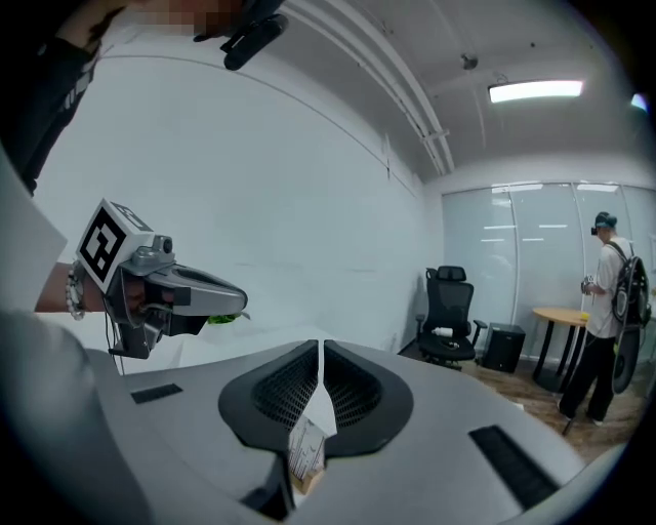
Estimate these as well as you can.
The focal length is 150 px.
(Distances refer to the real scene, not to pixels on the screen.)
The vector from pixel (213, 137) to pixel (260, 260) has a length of 61.5 cm.
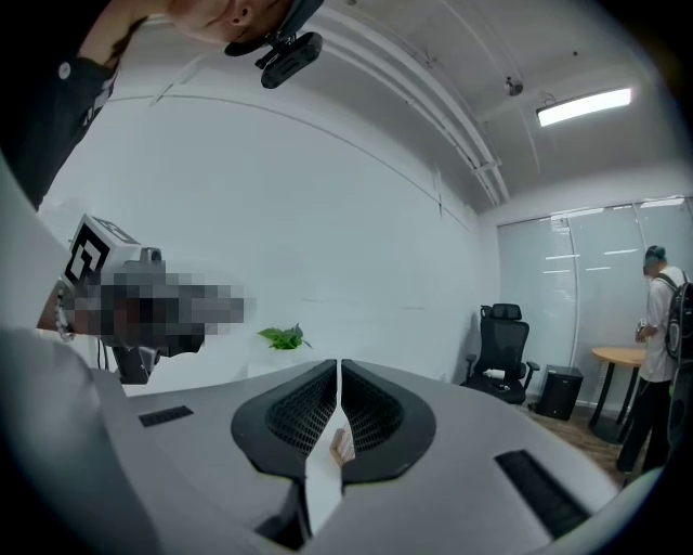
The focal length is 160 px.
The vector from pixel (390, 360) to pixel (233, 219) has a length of 123.5 cm.
